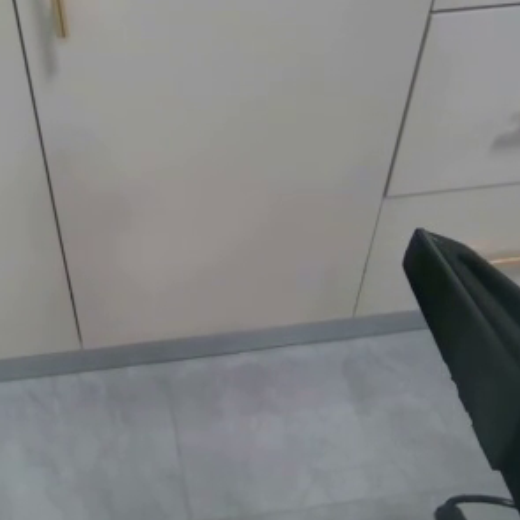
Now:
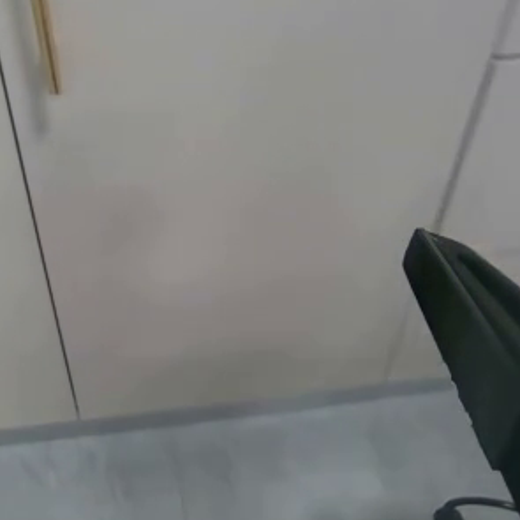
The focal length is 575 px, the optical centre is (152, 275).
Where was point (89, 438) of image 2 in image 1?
[90, 374]
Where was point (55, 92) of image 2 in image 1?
[63, 36]
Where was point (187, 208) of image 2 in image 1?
[173, 143]
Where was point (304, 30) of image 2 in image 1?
out of view
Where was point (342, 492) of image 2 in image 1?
[318, 418]
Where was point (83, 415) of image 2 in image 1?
[86, 345]
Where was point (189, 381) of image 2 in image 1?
[179, 311]
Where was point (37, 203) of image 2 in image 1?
[47, 135]
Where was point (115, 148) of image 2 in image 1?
[112, 87]
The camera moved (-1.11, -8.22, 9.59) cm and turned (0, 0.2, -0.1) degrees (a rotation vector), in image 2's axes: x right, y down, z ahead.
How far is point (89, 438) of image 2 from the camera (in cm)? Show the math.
Same point in image 1: (90, 374)
Lens distortion: small
With the camera's turn undone = (90, 374) rotated by (0, -0.2, 0.1) degrees = (88, 374)
Disparity in y = 374 - 438 = -64 px
Pixels from centre = 374 - 275 = 99 px
Depth = (focal length × move down - pixels from centre × move ahead) / disparity = (575 × (-8.22) - 99 × 9.59) / (-64) = (-4726.5 - 949.41) / (-64) = -5675.91 / (-64) = 88.7 cm
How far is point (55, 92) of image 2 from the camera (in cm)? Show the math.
Same point in image 1: (63, 36)
Lens distortion: small
With the camera's turn undone = (63, 36) rotated by (0, -0.2, 0.1) degrees = (61, 36)
Disparity in y = 36 - 92 = -56 px
Pixels from centre = 36 - 275 = -239 px
Depth = (focal length × move down - pixels from centre × move ahead) / disparity = (575 × (-8.22) - (-239) × 9.59) / (-56) = (-4726.5 - (-2292.01)) / (-56) = -2434.49 / (-56) = 43.5 cm
